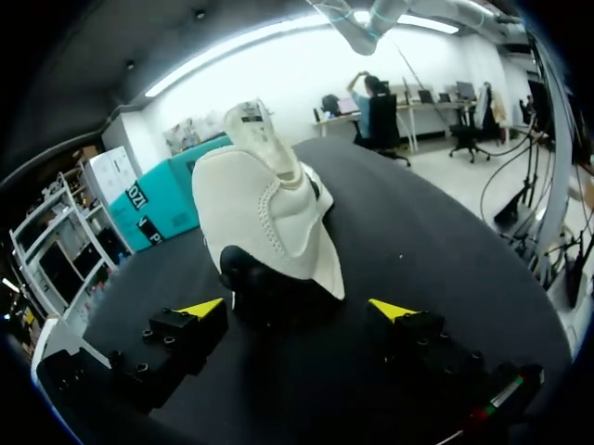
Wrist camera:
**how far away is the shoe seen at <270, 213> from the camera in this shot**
Measured from the camera, the shoe seen at <270, 213> is 9.7 centimeters away.

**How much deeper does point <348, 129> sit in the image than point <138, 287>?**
Point <348, 129> is more remote from the camera than point <138, 287> by 260.1 centimeters.

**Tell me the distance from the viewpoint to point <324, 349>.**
As far as I can tell, point <324, 349> is 10.8 centimeters from the camera.

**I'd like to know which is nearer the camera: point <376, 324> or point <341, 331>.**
In this photo, of point <376, 324> and point <341, 331>, the one closer to the camera is point <376, 324>.

